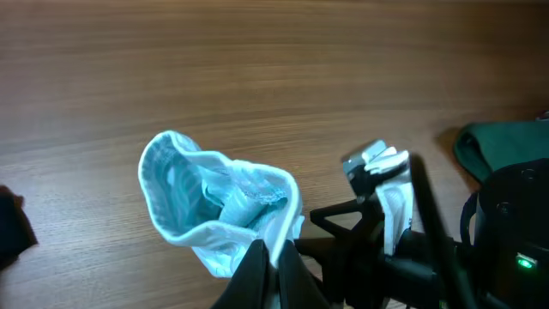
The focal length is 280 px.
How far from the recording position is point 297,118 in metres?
0.44

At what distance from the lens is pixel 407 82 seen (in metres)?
0.50

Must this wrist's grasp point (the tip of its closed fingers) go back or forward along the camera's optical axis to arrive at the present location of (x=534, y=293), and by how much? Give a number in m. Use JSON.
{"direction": "forward", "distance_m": 0.032}

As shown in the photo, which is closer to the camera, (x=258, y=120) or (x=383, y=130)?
(x=258, y=120)

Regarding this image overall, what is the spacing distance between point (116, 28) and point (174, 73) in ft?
0.39

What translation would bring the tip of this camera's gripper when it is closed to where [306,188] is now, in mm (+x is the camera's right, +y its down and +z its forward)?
(47, 15, 311)

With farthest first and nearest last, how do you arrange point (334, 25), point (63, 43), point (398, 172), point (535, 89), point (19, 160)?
point (535, 89)
point (334, 25)
point (63, 43)
point (19, 160)
point (398, 172)

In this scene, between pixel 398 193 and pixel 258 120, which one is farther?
pixel 258 120

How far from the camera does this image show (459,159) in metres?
0.46

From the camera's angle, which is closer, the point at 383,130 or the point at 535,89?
the point at 383,130

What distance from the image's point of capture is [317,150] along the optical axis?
1.402 feet

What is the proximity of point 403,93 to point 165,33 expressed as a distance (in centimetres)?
41.3

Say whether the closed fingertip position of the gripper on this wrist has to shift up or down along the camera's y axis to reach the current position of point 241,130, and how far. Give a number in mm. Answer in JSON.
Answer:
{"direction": "up", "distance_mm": 71}

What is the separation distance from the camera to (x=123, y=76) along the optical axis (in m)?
0.41

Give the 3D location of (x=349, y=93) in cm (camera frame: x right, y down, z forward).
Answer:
(12.5, -10.3, 46.8)

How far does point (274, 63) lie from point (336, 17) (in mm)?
163

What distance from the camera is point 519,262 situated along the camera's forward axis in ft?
0.41

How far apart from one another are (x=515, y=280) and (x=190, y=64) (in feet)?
1.44

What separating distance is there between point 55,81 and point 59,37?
0.246 ft

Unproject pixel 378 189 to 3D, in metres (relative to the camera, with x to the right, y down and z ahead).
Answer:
(0.074, 0.024, 0.197)

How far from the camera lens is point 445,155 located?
1.526 feet

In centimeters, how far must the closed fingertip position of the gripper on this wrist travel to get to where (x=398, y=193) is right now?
14.4

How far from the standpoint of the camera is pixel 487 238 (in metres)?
0.13

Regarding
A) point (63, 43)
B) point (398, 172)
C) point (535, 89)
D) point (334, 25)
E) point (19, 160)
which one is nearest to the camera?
point (398, 172)

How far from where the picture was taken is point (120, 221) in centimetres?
35.2

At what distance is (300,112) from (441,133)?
0.25 m

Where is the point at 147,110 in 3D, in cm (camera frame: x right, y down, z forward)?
(-18.5, -6.5, 40.0)
